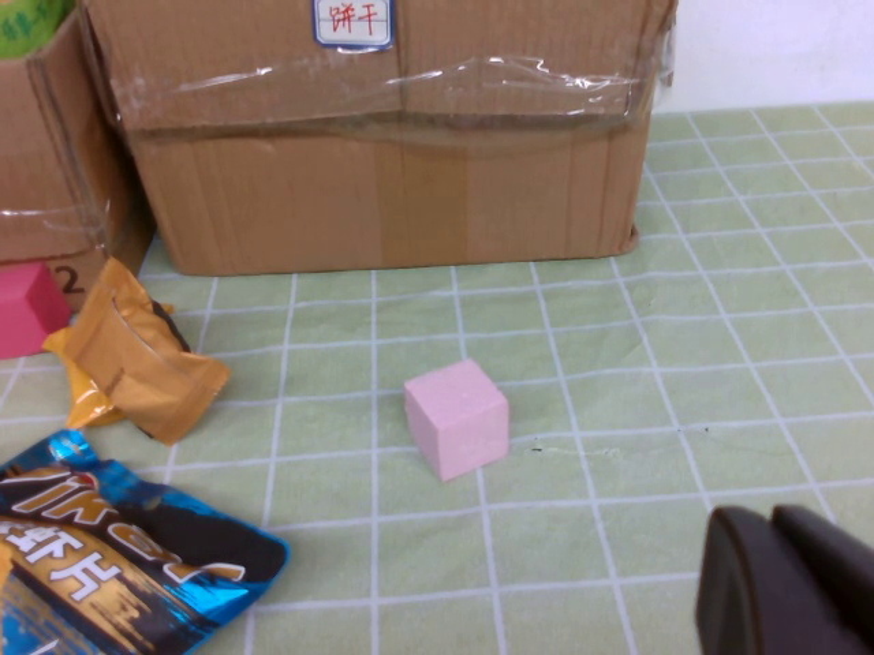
To wedge a folded napkin into the gap between the pink cube at (456,408) and the yellow snack packet at (126,341), which side of the pink cube at (456,408) should it go against, from the camera's view: left or right?
Left
To crop away whatever lies beyond the yellow snack packet at (126,341), on the side opposite the pink cube at (456,408), which edge of the image would you trim, left or right?
Left
